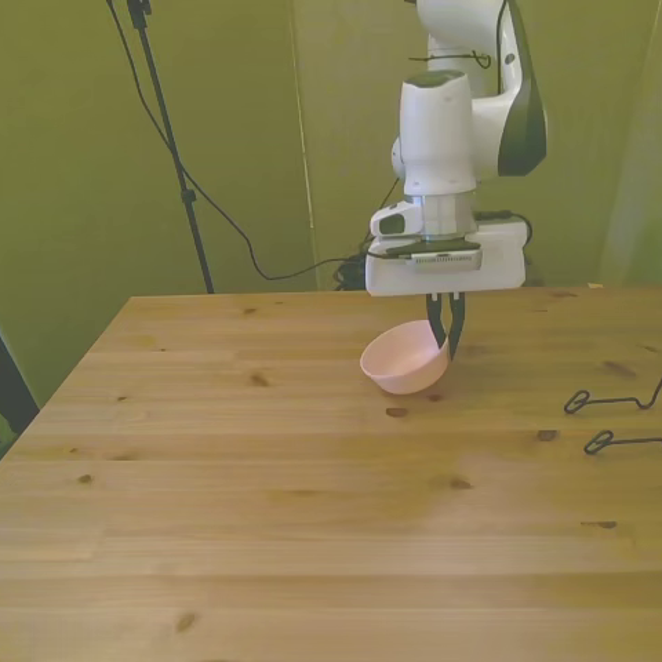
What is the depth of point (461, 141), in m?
0.603
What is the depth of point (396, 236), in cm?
65.2
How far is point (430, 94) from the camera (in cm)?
58.5
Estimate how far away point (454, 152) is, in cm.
60.3
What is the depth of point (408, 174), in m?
0.634
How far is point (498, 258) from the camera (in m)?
0.663
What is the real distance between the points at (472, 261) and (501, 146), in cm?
14.1
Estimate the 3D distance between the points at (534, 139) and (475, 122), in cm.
7.4
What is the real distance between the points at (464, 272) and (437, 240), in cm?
5.5
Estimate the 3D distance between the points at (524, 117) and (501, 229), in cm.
13.3
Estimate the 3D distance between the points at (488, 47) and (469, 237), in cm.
29.2
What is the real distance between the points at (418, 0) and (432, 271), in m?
0.393
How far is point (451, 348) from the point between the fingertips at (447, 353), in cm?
1.8
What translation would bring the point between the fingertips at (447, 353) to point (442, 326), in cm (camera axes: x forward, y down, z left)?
-2.6, -3.7, 1.1
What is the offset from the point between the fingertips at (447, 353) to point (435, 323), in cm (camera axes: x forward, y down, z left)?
-2.6, -4.0, 2.0
